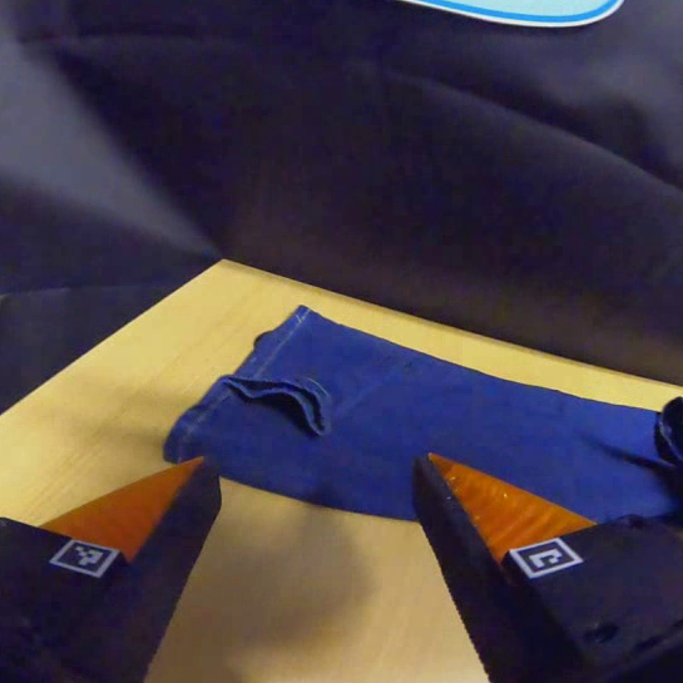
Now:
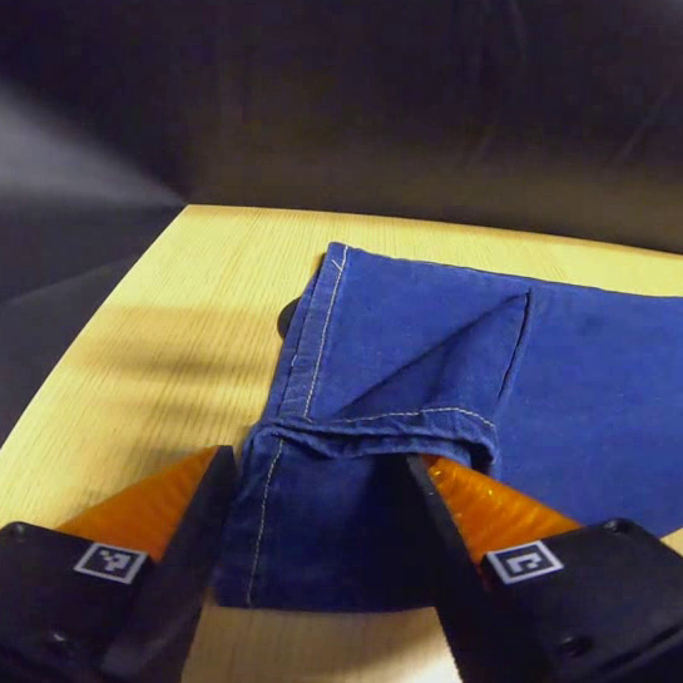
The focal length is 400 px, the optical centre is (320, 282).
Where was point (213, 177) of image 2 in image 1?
[243, 243]
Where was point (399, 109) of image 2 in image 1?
[362, 220]
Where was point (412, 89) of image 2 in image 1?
[372, 209]
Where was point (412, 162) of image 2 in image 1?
[369, 256]
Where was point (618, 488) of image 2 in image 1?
hidden
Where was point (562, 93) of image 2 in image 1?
[474, 220]
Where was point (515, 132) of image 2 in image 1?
[439, 244]
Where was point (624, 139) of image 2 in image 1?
[527, 256]
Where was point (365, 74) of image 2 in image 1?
[344, 196]
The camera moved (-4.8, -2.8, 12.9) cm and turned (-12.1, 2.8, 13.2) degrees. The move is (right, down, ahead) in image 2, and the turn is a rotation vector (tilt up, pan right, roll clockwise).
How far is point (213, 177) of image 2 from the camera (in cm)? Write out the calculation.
In image 1: (243, 243)
Lens distortion: too large to triangulate
Estimated depth ≈ 26.6 cm
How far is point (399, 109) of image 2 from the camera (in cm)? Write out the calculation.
In image 1: (362, 220)
Lens distortion: too large to triangulate
Estimated depth ≈ 20.9 cm
